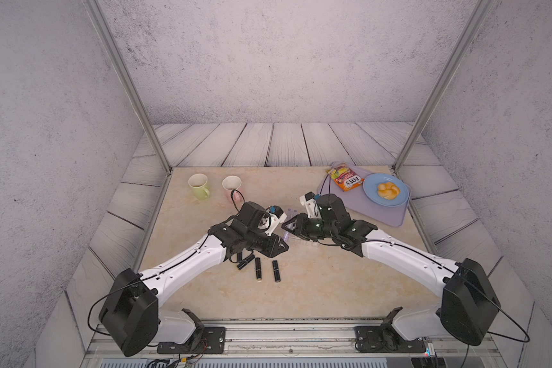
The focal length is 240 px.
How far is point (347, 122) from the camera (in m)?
1.076
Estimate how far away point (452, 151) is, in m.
0.902
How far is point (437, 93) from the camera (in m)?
0.941
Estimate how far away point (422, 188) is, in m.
1.119
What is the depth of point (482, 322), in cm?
42.5
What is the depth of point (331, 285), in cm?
85.9
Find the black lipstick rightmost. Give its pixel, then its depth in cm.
(276, 269), 88.1 cm
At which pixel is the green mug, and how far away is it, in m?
(196, 182), 1.069 m
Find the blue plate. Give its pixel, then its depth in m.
(386, 190), 1.088 m
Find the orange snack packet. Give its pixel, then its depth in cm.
(343, 176), 114.3 cm
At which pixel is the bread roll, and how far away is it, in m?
(388, 190), 1.089 m
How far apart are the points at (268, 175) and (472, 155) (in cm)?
79.7
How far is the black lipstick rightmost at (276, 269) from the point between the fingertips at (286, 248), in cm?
14.7
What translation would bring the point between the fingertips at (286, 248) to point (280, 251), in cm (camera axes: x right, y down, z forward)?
-2.1, -0.1, -3.8
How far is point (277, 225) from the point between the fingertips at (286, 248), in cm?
10.6
